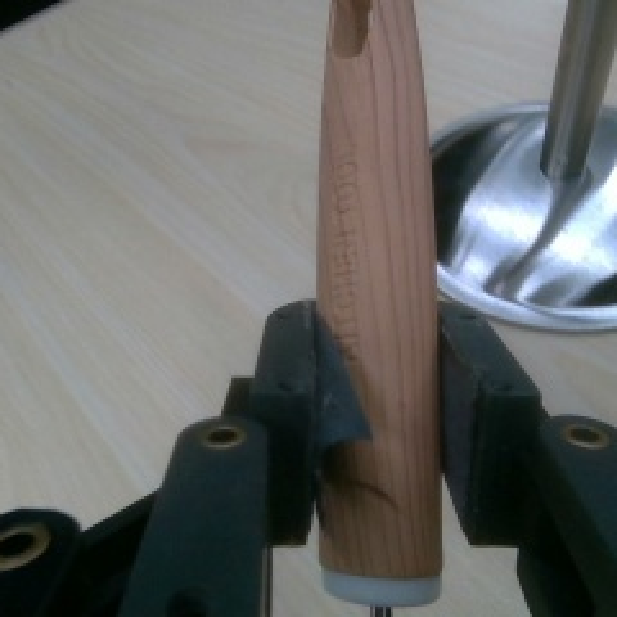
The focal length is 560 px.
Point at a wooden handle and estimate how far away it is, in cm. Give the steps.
Position in the image: (376, 242)
Endpoints: (319, 289), (435, 288)
Size in pixels = sqrt((435 - 319)^2 + (289 - 288)^2) = 116 px
Real size ≈ 1.9 cm
Depth = focal length * real size / size in pixels = 560 * 1.9 / 116 = 9.2 cm
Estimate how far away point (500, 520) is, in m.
0.08
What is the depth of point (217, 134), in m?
0.33
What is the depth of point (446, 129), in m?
0.29
